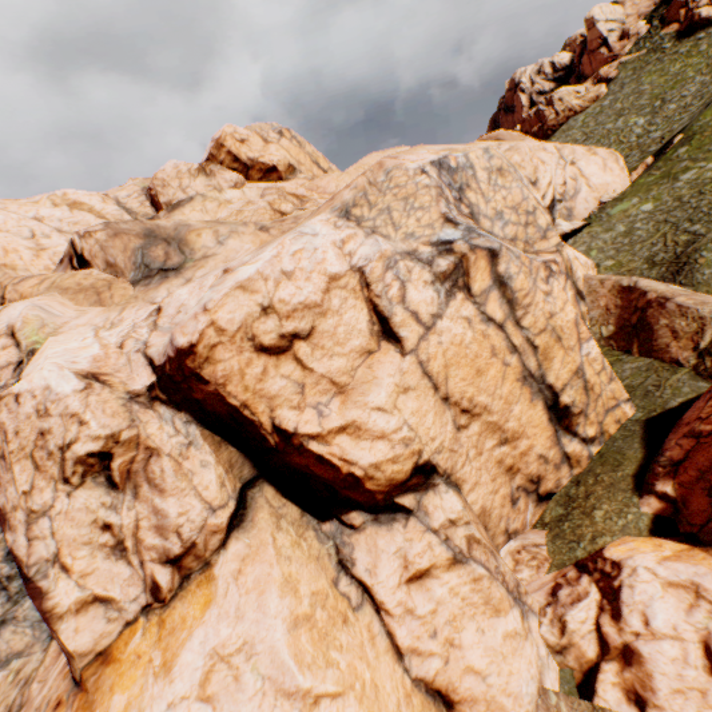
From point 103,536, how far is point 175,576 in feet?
8.92

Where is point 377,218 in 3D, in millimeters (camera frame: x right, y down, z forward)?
(780, -5248, 16860)

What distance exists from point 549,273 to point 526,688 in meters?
14.6

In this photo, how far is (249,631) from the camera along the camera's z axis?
458 inches

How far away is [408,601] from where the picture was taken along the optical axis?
13221mm

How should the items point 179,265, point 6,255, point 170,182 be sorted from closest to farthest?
point 179,265, point 6,255, point 170,182

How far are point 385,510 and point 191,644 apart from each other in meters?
6.91

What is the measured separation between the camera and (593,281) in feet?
92.5

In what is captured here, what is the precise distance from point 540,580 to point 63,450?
17.0 m

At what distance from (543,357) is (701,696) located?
10912 millimetres

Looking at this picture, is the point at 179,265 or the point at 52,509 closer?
the point at 52,509

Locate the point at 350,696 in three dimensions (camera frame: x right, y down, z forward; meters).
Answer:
(-0.16, 9.40, 11.24)

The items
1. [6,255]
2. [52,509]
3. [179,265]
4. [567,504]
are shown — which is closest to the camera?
[52,509]

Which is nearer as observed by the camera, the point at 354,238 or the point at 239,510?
the point at 239,510

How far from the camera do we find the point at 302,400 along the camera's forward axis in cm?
1355

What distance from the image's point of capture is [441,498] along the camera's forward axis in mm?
14463

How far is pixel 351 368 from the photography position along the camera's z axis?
1428 cm

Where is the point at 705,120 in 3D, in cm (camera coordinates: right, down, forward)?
(2814, -1885, 3725)

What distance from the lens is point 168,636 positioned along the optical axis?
1182 cm

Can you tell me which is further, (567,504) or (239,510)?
(567,504)

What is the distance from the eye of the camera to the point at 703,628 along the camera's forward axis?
11.7 meters

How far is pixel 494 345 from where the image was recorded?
16.1m

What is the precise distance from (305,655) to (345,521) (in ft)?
14.2
